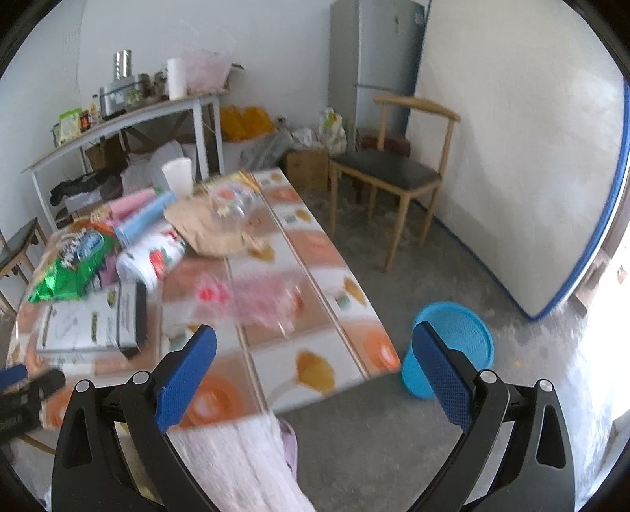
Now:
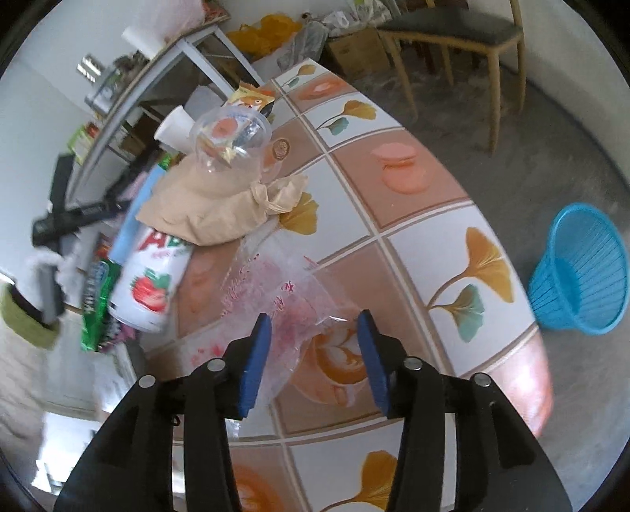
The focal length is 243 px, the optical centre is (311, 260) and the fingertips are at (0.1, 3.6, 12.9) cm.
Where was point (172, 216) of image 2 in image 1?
[188, 227]
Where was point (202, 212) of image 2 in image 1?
[204, 234]
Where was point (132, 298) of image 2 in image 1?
[149, 260]
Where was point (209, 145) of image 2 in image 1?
[214, 200]
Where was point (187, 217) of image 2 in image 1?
[197, 232]
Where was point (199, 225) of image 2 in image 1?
[203, 240]
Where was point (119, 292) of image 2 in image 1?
[140, 252]
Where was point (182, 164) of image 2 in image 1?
[192, 201]
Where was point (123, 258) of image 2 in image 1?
[133, 235]
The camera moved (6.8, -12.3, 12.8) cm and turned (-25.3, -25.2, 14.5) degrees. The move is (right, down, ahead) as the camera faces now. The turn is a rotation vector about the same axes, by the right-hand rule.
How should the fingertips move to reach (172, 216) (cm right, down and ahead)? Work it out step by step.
Match in image 1: (188, 227)
Lens distortion: large, but it mostly cancels out here
Corrected for the turn = (188, 227) rotated by (25.3, 25.2, -14.5) degrees = (278, 136)
Parallax in x = 278 - 172 = 106 px
Pixels from centre = 278 - 311 = -33 px
Depth = (focal length * move right - pixels from centre * move ahead) / parallax = (243 * 6.8 - (-33) * 12.8) / 106 = (1652.4 - (-422.4)) / 106 = 2074.8 / 106 = 19.6 cm
Right of the camera ≈ -13.0 cm
Down from the camera ≈ -4.1 cm
From the fingertips = (right, down, depth) - fingertips = (-13.0, -4.1, 19.6) - (0.1, 3.6, 12.9) = (-13.1, -7.7, 6.7) cm
Would closing now pinch that exact spot? no
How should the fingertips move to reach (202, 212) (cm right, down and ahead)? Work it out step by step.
Match in image 1: (204, 234)
Lens distortion: small
Corrected for the turn = (204, 234) rotated by (25.3, 25.2, -14.5) degrees = (294, 137)
Parallax in x = 294 - 202 = 92 px
Pixels from centre = 294 - 311 = -17 px
Depth = (focal length * move right - pixels from centre * move ahead) / parallax = (243 * 6.8 - (-17) * 12.8) / 92 = (1652.4 - (-217.6)) / 92 = 1870 / 92 = 20.3 cm
Right of the camera ≈ -10.0 cm
Down from the camera ≈ -4.4 cm
From the fingertips = (right, down, depth) - fingertips = (-10.0, -4.4, 20.3) - (0.1, 3.6, 12.9) = (-10.1, -8.0, 7.4) cm
Would closing now pinch that exact spot? no
